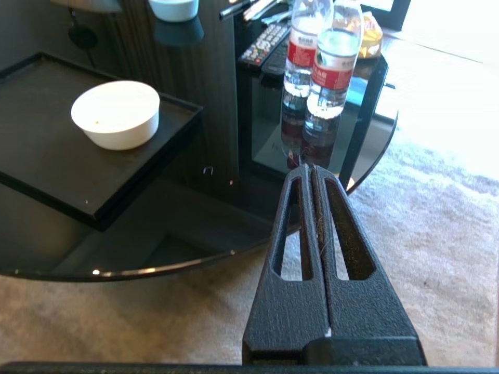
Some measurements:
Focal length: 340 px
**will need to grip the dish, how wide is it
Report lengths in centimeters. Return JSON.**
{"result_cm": 11.9}

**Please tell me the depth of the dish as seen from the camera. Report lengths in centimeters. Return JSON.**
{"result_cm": 50.1}

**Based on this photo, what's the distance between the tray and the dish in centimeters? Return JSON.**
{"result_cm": 15.2}

